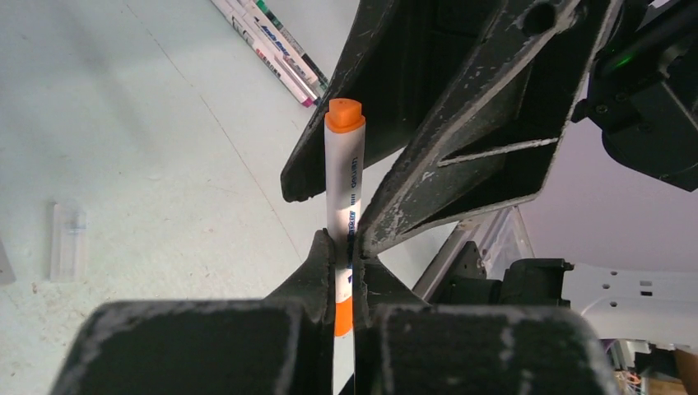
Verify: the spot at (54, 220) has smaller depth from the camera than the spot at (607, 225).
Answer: Yes
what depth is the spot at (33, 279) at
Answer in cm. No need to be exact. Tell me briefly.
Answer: The z-distance from the camera to the spot at (33, 279) is 19 cm.
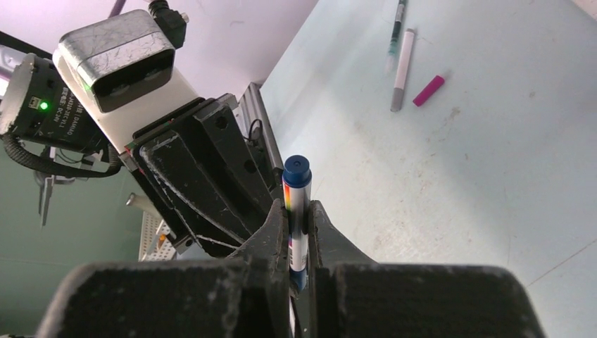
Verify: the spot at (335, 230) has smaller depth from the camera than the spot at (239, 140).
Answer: Yes
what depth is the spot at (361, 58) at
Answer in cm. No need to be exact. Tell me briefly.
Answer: The z-distance from the camera to the spot at (361, 58) is 50 cm.
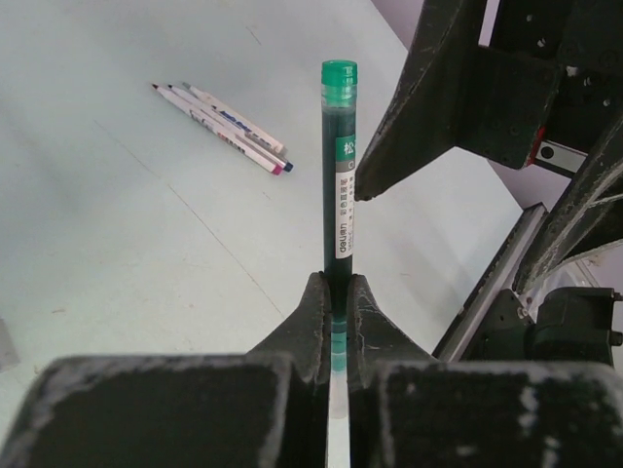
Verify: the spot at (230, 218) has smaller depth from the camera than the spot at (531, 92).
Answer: No
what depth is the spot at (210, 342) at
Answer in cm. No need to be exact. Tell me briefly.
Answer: The z-distance from the camera to the spot at (210, 342) is 33 cm.
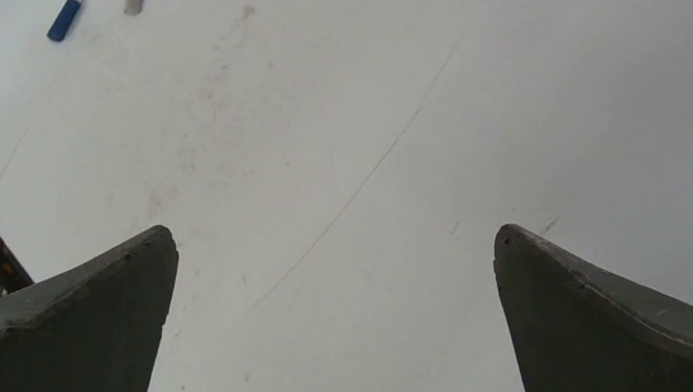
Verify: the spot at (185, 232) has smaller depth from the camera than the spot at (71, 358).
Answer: No
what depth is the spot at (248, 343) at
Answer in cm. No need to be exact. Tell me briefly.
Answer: The z-distance from the camera to the spot at (248, 343) is 36 cm.
